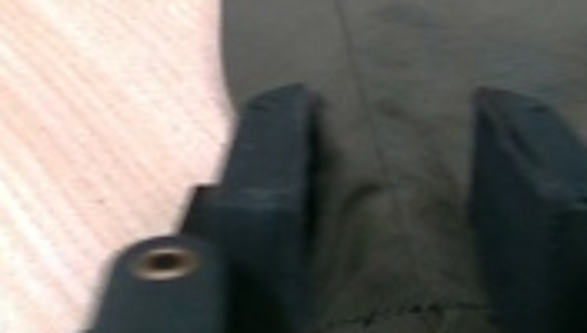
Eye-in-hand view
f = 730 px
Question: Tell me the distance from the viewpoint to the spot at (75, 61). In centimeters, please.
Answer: About 13.5cm.

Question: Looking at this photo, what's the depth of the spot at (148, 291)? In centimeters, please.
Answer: About 6.8cm.

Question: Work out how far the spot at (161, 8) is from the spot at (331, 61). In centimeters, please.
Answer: About 4.3cm.

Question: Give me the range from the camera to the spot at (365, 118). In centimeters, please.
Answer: About 10.1cm.

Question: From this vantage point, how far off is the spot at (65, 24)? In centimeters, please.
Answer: About 13.9cm.

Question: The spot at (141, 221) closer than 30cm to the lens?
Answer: Yes.

